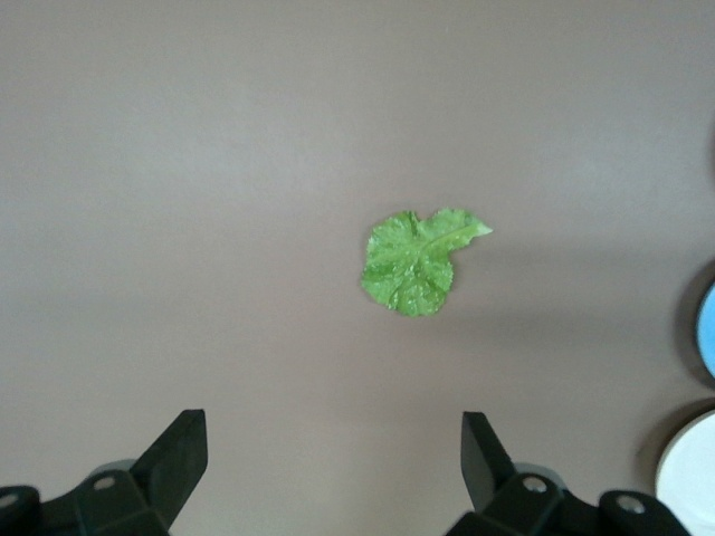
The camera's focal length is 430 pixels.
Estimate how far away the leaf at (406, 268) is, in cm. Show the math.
Physical size ≈ 14.2 cm
Edges: (383, 304), (446, 209)
Size in pixels = sqrt((446 - 383)^2 + (304 - 209)^2) = 114 px
Depth = focal length * physical size / size in pixels = 430 * 14.2 / 114 = 53.6 cm
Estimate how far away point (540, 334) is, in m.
0.553
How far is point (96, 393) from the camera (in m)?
0.606
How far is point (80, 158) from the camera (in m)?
0.550
